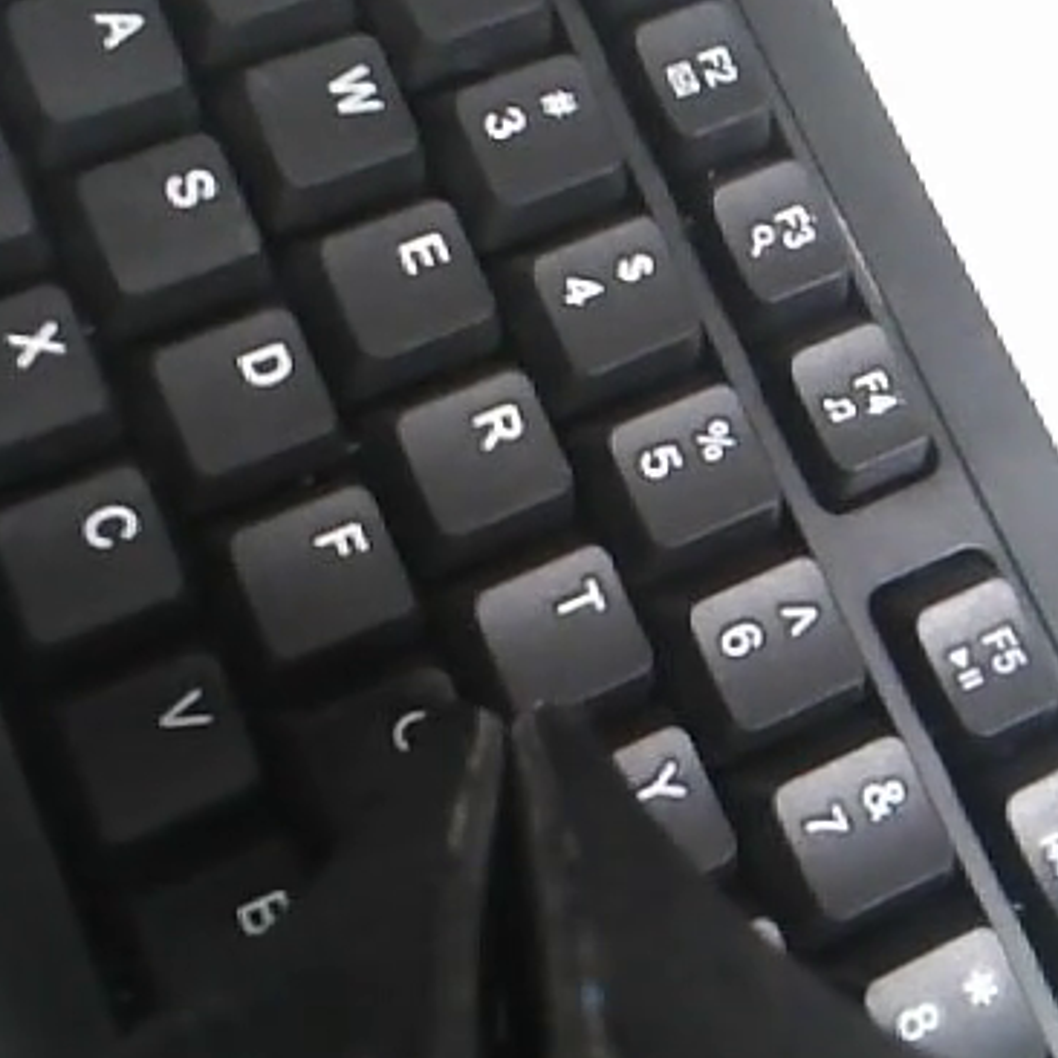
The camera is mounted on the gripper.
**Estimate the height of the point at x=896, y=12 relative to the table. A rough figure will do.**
0 centimeters

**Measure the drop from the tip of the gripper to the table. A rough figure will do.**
3 centimeters

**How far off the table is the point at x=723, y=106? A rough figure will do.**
2 centimeters

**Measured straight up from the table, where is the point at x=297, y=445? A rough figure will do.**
2 centimeters

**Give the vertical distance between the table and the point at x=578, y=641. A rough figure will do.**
2 centimeters

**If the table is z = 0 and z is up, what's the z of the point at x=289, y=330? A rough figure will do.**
2 centimeters

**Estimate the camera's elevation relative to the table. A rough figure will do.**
15 centimeters

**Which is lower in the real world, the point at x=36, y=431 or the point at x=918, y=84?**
the point at x=918, y=84

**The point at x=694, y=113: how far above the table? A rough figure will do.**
2 centimeters

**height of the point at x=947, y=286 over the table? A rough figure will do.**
2 centimeters

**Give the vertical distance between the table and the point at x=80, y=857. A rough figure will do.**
2 centimeters

